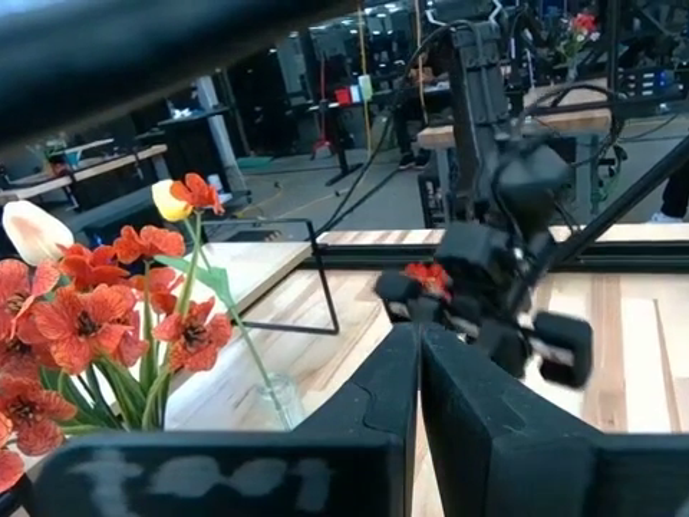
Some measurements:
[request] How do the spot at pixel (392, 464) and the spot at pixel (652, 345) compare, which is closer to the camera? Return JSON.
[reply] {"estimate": "spot at pixel (392, 464)"}
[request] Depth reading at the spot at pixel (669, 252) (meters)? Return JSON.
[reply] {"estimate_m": 0.645}
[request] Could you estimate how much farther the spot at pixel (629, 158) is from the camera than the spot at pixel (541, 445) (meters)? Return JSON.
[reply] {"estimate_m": 2.533}
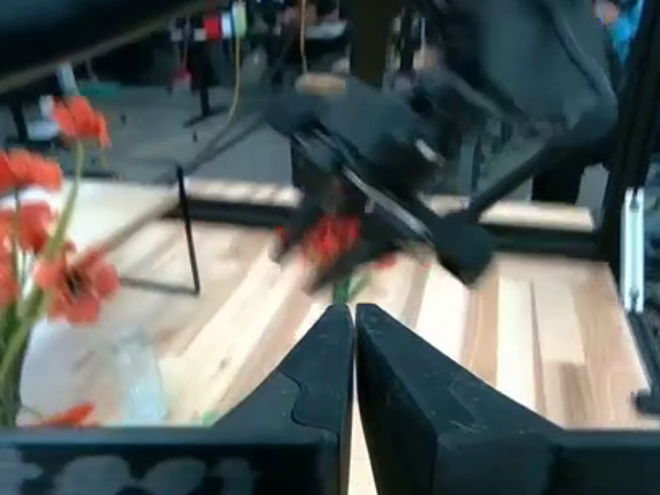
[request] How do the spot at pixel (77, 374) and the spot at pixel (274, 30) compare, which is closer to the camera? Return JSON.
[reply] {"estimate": "spot at pixel (77, 374)"}
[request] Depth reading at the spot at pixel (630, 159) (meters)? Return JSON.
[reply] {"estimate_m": 0.657}
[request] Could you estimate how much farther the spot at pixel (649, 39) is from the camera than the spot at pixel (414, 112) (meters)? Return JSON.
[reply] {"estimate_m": 0.286}
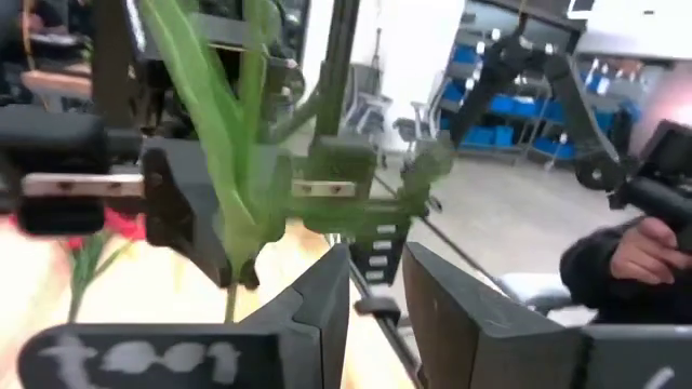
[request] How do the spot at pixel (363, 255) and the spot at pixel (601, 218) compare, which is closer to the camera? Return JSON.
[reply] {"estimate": "spot at pixel (363, 255)"}
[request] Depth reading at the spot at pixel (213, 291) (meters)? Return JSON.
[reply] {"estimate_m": 0.457}
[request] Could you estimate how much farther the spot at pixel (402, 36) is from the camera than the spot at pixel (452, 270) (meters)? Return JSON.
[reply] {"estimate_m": 4.248}
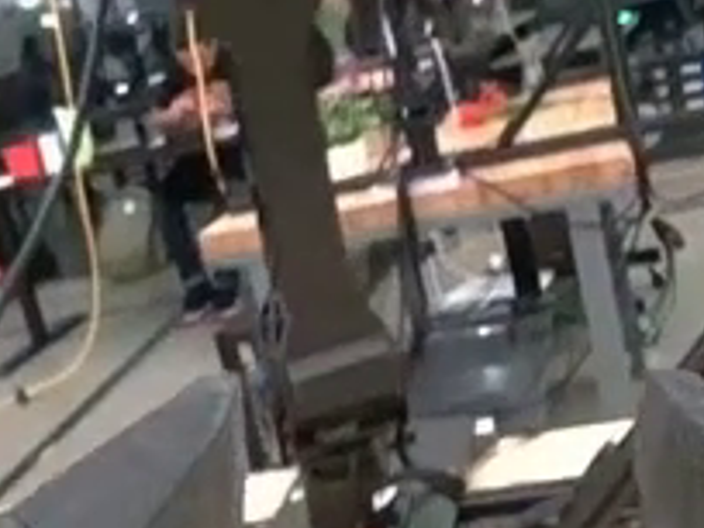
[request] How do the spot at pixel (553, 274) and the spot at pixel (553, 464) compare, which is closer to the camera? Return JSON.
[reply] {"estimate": "spot at pixel (553, 464)"}
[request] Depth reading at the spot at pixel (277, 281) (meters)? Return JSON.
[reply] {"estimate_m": 0.601}
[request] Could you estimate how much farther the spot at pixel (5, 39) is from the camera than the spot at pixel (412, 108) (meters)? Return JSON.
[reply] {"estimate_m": 2.464}
